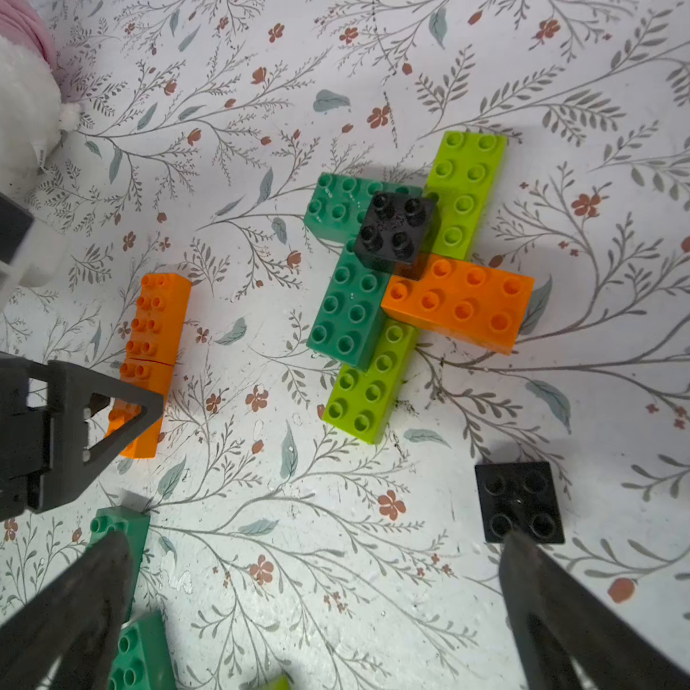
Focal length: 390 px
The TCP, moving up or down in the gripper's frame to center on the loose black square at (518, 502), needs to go 5.1 centimetres down.
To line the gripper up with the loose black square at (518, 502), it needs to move 8.9 centimetres right.
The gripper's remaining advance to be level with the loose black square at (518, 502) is 6.2 centimetres.
